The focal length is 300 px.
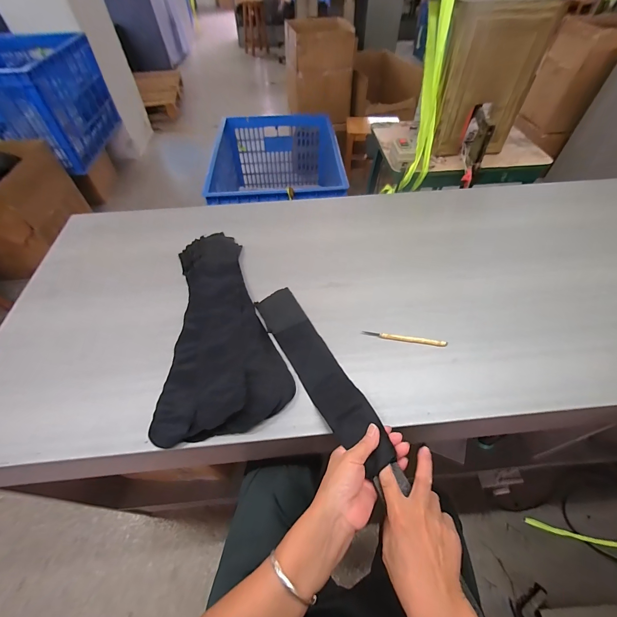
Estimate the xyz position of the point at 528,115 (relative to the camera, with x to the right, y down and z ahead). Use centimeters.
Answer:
(136.3, -119.1, 187.3)

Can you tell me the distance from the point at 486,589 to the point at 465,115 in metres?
1.331

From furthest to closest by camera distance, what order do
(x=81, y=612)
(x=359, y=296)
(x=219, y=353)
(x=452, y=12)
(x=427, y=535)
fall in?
(x=81, y=612), (x=452, y=12), (x=359, y=296), (x=219, y=353), (x=427, y=535)

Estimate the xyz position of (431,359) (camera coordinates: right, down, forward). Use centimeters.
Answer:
(20.9, 8.7, 51.5)

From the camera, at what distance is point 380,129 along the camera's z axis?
1017 millimetres

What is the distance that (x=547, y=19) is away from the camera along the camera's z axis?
668 mm

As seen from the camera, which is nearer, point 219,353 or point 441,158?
point 219,353

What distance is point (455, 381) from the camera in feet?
1.618

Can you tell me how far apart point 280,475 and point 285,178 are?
1.876 meters

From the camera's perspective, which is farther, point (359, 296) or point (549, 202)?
point (549, 202)

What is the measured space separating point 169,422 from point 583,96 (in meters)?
2.566

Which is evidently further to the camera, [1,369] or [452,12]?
[452,12]

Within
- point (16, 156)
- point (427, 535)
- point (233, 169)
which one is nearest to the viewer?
point (427, 535)

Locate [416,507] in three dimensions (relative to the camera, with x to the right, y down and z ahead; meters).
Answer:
(0.122, 0.226, 0.344)

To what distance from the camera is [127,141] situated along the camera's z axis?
7.210 feet

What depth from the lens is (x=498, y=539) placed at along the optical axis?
943 mm

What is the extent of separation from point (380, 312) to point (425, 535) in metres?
0.347

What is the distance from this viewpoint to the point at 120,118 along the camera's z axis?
2.095 m

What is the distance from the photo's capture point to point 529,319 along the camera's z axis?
58.8 cm

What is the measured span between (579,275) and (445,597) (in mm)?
646

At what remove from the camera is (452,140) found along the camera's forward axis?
2.850 ft

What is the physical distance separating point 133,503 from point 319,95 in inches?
80.39

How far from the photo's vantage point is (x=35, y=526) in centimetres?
96.4
